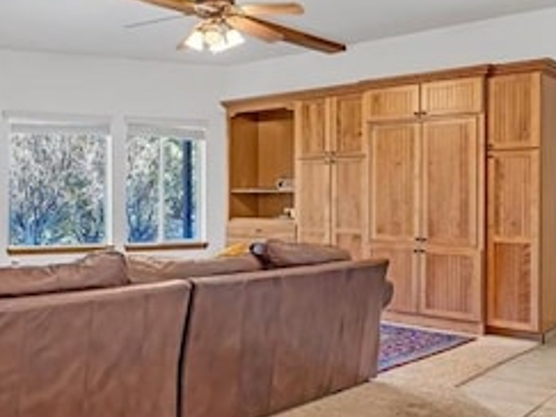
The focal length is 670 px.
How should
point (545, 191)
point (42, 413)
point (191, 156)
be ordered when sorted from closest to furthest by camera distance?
point (42, 413), point (545, 191), point (191, 156)

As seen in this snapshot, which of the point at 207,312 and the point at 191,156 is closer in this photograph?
the point at 207,312

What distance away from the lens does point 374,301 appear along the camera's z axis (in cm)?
419

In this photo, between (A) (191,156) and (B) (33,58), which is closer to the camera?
(B) (33,58)

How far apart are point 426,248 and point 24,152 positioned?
12.5 ft

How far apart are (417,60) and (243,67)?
2.00m

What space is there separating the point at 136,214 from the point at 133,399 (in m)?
4.77

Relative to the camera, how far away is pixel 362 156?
652 centimetres

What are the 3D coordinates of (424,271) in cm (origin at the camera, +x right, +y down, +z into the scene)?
(113, 52, 615)

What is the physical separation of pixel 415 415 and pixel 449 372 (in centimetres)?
101

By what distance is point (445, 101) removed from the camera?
6.02m

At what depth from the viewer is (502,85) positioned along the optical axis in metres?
5.81

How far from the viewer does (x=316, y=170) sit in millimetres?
6845

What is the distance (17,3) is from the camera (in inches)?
190

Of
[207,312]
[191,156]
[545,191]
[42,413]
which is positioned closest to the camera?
[42,413]

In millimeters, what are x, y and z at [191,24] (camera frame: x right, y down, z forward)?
(-790, -1625, 5907)

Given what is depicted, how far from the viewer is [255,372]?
3.30 metres

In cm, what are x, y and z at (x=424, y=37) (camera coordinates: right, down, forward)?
(126, -159, 678)

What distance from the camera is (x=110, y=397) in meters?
2.55

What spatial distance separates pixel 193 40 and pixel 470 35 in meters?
2.96

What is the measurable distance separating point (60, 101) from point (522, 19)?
4.18 metres

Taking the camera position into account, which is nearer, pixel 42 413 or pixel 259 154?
pixel 42 413

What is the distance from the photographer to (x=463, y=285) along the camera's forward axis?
5.96 m
